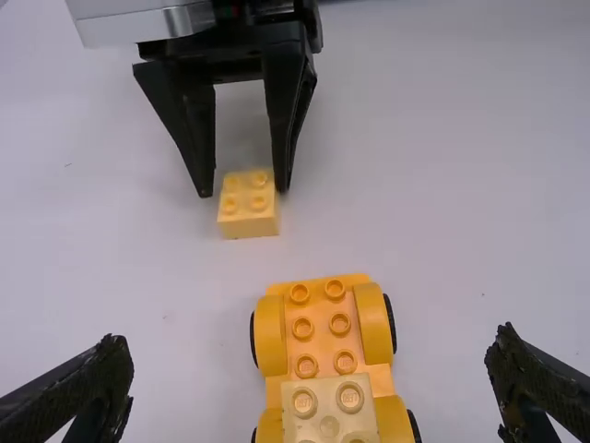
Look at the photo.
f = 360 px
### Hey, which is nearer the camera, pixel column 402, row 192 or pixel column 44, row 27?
Pixel column 402, row 192 is closer.

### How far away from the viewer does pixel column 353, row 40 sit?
Close to 317mm.

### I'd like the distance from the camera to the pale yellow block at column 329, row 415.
It's 121mm away.

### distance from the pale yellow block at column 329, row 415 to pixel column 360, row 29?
Looks like 319mm.

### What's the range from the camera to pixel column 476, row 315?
Looks like 172mm.

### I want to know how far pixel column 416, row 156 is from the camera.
Pixel column 416, row 156 sits about 232mm away.

